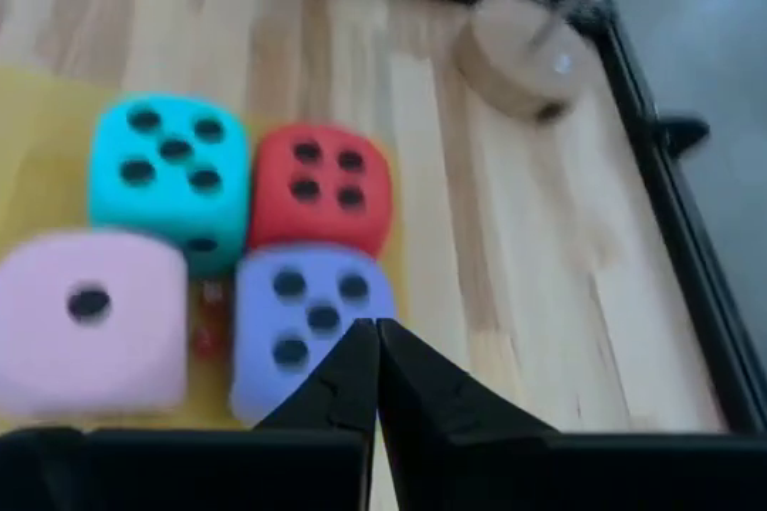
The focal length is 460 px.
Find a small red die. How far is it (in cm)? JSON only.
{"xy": [323, 175], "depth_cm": 25.5}
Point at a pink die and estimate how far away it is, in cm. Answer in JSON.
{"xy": [83, 312], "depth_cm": 19.3}
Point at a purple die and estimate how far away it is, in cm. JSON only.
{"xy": [310, 286], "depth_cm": 22.6}
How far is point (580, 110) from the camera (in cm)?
48.5
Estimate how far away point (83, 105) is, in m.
0.326
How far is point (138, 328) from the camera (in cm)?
19.6
